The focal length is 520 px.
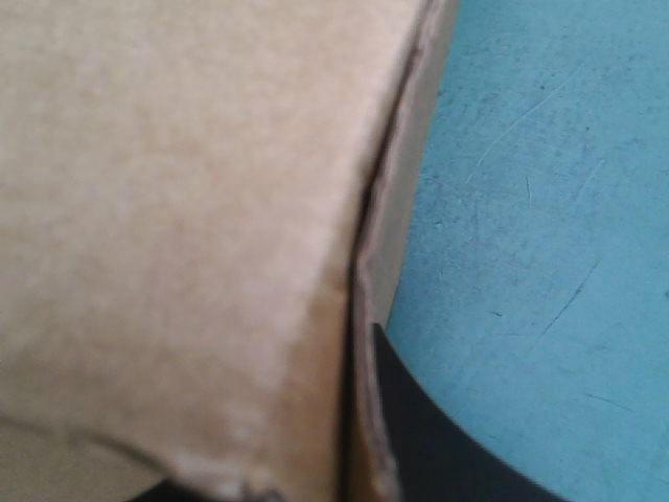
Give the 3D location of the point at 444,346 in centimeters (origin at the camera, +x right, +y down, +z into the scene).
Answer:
(5.0, 5.4, 23.2)

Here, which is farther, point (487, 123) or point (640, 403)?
point (487, 123)

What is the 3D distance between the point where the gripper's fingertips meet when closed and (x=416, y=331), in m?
0.120

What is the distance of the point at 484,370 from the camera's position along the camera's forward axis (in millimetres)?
227

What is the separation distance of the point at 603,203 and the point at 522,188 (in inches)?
1.46

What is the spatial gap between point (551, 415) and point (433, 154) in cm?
13.1

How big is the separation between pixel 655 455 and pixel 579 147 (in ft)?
0.457

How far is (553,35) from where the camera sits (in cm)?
27.8

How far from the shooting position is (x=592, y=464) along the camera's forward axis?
21.2 centimetres

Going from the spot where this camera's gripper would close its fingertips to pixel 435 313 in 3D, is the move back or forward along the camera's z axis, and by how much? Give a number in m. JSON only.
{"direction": "forward", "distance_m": 0.115}

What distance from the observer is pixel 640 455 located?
0.692ft

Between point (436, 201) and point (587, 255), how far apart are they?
0.073 metres

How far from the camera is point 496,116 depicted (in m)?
0.266

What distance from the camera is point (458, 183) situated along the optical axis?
257 mm

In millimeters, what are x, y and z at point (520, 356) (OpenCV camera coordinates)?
(82, 57, 228)

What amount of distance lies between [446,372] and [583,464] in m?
0.063

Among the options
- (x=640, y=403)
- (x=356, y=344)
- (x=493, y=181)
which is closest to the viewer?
(x=356, y=344)

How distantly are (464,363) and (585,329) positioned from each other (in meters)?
0.055

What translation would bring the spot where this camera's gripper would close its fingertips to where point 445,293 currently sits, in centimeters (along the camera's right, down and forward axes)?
(5.1, -0.1, 11.8)

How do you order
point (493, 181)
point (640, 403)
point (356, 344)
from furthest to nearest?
point (493, 181) → point (640, 403) → point (356, 344)

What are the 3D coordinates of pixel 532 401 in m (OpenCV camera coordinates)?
(0.085, 0.074, 0.222)

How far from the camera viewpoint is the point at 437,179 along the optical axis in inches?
10.17

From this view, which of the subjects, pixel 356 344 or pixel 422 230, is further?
pixel 422 230

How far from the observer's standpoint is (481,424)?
221 millimetres

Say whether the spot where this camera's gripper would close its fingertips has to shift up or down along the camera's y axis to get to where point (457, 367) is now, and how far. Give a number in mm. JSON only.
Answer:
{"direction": "down", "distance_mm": 30}

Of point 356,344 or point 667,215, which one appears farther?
point 667,215

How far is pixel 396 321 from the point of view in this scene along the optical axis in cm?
23.8
